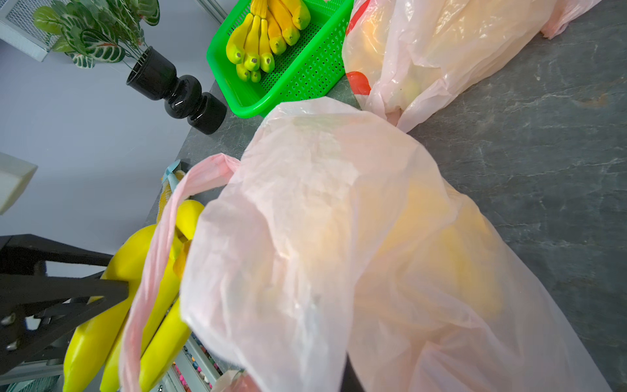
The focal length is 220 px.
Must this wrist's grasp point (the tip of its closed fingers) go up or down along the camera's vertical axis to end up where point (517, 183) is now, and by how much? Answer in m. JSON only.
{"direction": "up", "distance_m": 0.057}

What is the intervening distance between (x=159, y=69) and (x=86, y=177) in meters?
0.322

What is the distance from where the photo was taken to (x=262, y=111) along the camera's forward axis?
312 millimetres

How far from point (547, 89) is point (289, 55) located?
426 millimetres

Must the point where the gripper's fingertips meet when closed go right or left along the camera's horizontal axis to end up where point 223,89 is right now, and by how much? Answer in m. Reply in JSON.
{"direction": "left", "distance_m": 0.160}

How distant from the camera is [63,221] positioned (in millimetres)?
519

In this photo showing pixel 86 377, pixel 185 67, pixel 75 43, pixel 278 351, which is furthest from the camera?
pixel 185 67

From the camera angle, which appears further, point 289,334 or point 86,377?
point 86,377

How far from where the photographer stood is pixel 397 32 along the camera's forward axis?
190 millimetres

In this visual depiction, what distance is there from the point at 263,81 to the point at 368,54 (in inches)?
12.63

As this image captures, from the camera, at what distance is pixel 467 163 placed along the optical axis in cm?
22.8

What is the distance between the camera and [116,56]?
15.92 inches

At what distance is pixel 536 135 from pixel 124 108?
800 millimetres

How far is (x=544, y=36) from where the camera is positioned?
0.224 m

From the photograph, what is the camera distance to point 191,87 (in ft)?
1.642

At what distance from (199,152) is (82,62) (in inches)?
9.89

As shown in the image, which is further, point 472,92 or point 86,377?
point 472,92

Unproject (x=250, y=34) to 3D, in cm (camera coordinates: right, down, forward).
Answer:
(-13.5, -30.3, 45.7)

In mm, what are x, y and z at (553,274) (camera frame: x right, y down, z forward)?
(185, 61, 170)

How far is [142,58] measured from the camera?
0.450m

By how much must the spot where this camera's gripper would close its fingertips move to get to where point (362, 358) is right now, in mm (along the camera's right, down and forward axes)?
(30, 49, 45)

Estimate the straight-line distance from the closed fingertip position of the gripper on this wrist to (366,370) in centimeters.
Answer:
8.0

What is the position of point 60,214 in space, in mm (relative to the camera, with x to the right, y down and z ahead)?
(-595, 52, 513)

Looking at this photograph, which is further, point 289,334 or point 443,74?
point 443,74

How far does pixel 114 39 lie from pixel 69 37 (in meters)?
0.060

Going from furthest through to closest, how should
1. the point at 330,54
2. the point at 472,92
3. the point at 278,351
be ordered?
the point at 330,54 > the point at 472,92 > the point at 278,351

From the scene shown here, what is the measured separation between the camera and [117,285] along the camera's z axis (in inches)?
7.15
